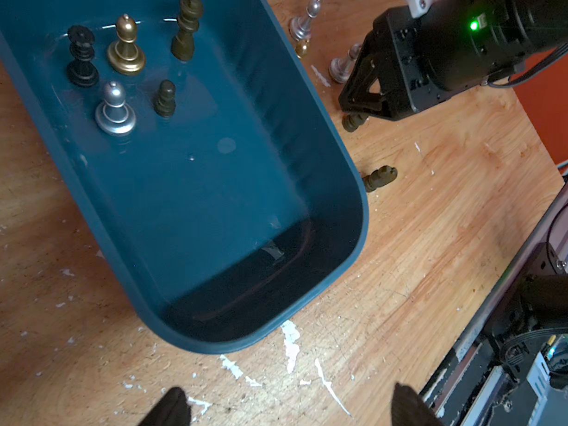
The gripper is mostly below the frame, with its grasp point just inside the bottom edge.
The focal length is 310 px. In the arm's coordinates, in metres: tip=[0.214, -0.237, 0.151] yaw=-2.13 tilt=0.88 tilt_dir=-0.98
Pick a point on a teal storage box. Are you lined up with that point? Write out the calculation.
Teal storage box: at (221, 205)
Where the gripper would land, going straight down: (197, 363)
Error right in the image ≈ 0.009 m
Error up in the image ≈ 0.107 m
Image right, in the arm's axes = (cos(yaw), sin(yaw)) = (cos(-2.13), sin(-2.13)) = (-0.531, -0.848)
Image up, in the arm's axes = (-sin(yaw), cos(yaw)) = (0.848, -0.531)
Move = error right × image right + error up × image up = 0.009 × (-0.531, -0.848) + 0.107 × (0.848, -0.531) = (0.086, -0.064) m
Target = tip + move = (0.214, -0.237) + (0.086, -0.064) = (0.300, -0.301) m
Length of the move = √(0.086² + (-0.064)²) = 0.107 m
Lined up (within 0.02 m)? 0.107 ≥ 0.02, so no
